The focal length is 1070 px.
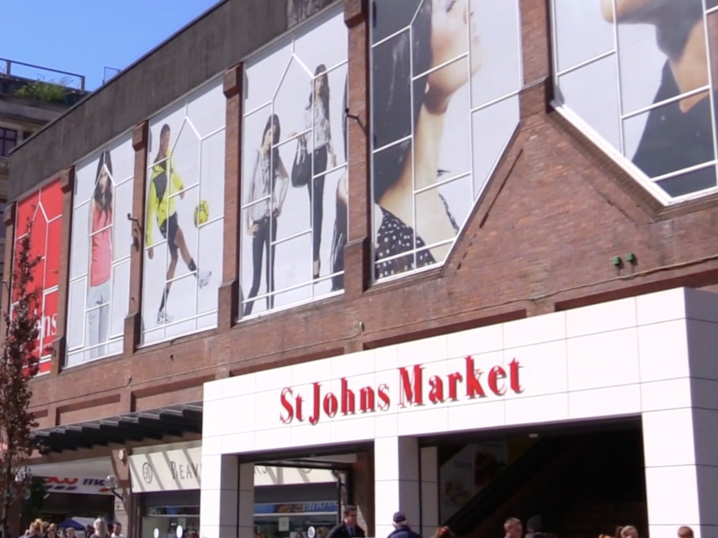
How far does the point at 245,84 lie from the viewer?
88.5 ft

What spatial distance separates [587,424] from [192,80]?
17.7 meters

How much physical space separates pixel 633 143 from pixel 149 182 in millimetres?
16585

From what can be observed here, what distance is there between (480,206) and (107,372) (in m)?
15.0

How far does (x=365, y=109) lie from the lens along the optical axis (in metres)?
22.8

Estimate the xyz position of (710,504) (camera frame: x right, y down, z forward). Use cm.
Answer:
(422, 283, 1281)

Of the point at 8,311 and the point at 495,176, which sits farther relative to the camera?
the point at 8,311

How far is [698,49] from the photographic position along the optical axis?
53.3ft

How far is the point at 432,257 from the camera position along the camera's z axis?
2067cm

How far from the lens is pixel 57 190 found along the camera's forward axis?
3516 centimetres

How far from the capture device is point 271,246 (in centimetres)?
2496

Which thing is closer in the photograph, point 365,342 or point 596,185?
point 596,185

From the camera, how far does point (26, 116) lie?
53.0m

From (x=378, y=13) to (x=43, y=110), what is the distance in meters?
35.1

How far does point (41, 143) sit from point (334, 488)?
19398 mm

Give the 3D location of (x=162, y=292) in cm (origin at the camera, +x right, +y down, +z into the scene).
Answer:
(-525, 63, 2874)

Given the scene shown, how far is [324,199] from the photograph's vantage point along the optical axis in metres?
23.6

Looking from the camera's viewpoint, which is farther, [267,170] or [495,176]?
[267,170]

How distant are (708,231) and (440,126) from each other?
6723mm

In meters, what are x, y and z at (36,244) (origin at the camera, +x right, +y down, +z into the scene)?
(-10.73, -0.81, 35.86)

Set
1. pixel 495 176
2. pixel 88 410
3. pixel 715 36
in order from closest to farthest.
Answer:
1. pixel 715 36
2. pixel 495 176
3. pixel 88 410

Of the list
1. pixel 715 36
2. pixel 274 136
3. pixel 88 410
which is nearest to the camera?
pixel 715 36

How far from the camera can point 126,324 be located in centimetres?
2984
